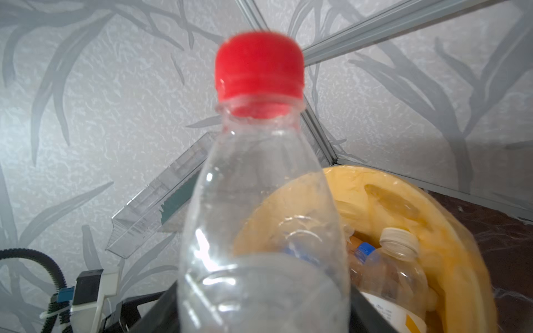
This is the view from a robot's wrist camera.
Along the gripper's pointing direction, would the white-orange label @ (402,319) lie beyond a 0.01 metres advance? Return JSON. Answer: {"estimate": true}
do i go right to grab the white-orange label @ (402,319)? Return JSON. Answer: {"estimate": true}
